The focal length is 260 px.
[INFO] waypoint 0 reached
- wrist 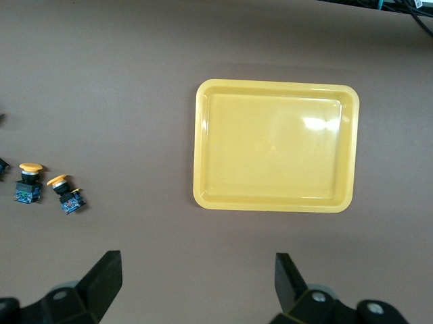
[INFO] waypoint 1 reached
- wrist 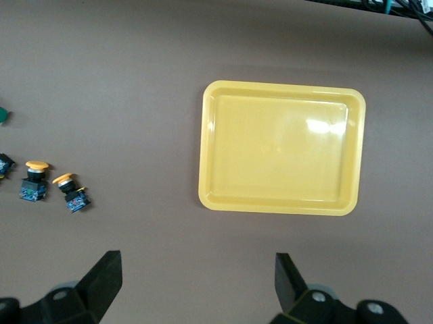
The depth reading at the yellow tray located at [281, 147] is 22.1 inches.
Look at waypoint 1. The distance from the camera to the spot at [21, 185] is 22.2 inches.
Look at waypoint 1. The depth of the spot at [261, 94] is 21.4 inches.
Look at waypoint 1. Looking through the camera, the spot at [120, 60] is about 21.5 inches away.
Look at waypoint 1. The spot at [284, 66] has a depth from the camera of 21.7 inches.
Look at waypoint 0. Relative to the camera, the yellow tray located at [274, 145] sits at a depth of 22.0 inches.
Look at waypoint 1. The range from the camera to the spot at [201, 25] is 21.4 inches.
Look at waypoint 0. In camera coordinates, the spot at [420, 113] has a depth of 22.1 inches.
